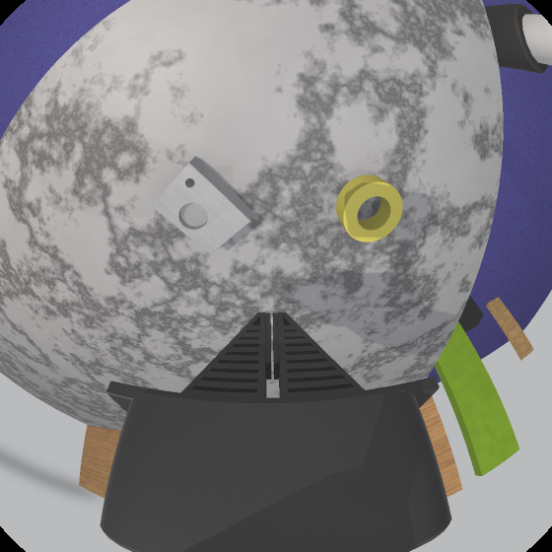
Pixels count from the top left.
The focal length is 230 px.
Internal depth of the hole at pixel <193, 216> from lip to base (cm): 0.5
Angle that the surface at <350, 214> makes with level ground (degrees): 0
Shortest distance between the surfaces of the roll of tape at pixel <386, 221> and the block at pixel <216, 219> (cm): 7.3
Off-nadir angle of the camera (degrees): 41
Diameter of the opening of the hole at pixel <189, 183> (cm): 0.7
